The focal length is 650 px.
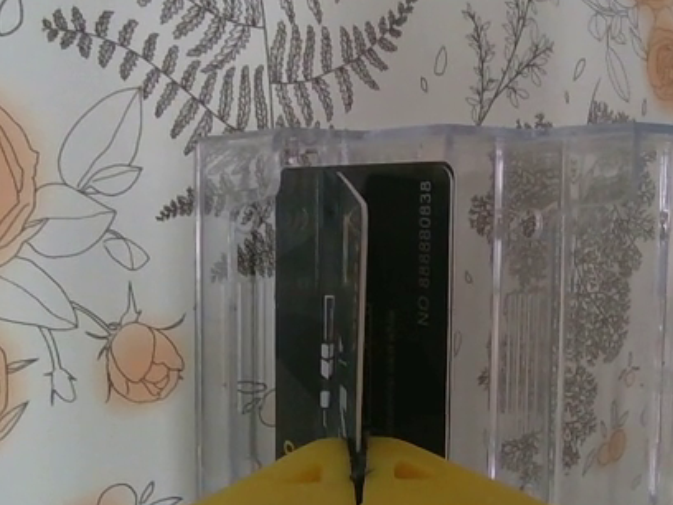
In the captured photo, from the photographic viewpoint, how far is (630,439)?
0.786 ft

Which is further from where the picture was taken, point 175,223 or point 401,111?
point 401,111

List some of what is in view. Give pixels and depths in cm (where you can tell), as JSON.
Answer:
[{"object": "clear plastic box", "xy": [607, 329]}, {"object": "flat black card", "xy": [413, 312], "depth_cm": 12.1}, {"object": "thin dark card", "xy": [340, 312]}]

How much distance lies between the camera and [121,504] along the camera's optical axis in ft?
0.479

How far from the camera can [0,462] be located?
13.3 cm

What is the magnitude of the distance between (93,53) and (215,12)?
0.097 feet

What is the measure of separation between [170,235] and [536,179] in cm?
11.8

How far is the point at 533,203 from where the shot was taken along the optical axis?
0.204 metres

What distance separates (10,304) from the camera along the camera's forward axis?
0.131 metres

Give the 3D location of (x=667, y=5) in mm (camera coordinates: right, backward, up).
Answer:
(123, -232, 92)

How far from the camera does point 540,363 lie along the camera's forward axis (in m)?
0.211

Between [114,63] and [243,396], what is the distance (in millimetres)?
82

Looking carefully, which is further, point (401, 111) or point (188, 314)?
point (401, 111)

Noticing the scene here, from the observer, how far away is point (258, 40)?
15.3 cm

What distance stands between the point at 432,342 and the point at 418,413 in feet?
0.044

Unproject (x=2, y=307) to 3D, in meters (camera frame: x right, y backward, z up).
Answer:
(-0.067, -0.131, -0.011)

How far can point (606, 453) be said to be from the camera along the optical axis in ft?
0.763
